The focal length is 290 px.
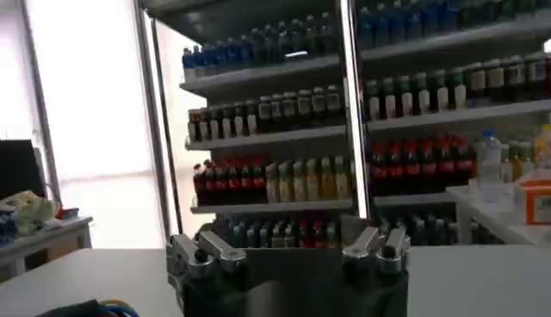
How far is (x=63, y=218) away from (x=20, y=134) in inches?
85.71

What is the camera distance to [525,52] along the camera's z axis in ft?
4.67

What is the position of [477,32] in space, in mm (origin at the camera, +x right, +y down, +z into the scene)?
(848, -562, 1203)

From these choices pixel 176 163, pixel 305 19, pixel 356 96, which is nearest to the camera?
pixel 356 96

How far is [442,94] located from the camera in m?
1.27

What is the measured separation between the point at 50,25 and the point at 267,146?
241.5 cm

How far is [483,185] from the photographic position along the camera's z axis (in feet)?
2.95

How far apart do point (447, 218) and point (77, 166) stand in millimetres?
3019

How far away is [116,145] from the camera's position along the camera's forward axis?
251.4cm

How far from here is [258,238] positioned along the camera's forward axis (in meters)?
1.55

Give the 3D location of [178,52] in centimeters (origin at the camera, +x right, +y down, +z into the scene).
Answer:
(-78.2, -86.7, 221.6)

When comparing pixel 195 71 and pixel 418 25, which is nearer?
pixel 418 25

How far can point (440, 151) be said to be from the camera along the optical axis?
1.27 m

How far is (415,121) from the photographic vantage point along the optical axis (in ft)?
4.28

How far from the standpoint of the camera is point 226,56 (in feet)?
5.12

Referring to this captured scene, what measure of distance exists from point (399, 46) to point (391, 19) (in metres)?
0.17

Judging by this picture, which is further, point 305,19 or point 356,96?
point 305,19

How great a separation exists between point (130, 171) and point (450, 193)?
2431 millimetres

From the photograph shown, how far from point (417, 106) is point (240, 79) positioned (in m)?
0.89

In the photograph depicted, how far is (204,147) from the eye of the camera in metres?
1.61

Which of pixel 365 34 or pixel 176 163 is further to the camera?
pixel 176 163

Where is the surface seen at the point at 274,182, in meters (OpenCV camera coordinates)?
(-0.023, 0.093, 1.490)

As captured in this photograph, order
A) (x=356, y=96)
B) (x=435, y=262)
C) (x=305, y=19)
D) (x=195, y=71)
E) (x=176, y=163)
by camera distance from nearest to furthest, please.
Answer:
1. (x=435, y=262)
2. (x=356, y=96)
3. (x=305, y=19)
4. (x=195, y=71)
5. (x=176, y=163)
